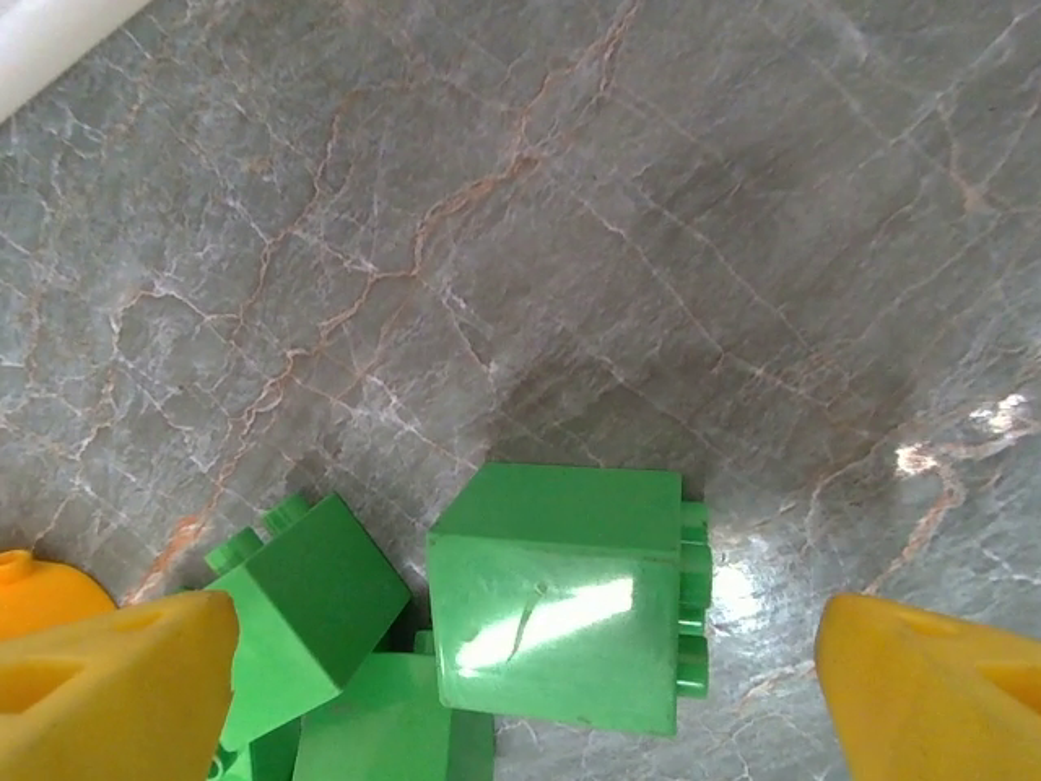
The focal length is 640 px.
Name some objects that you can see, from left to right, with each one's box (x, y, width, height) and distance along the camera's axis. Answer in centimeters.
orange plastic object: [0, 550, 115, 91]; 14.9 cm
green toy block: [207, 495, 203, 257]; 11.5 cm
green toy block: [293, 652, 201, 129]; 11.9 cm
green toy block: [428, 464, 284, 271]; 9.5 cm

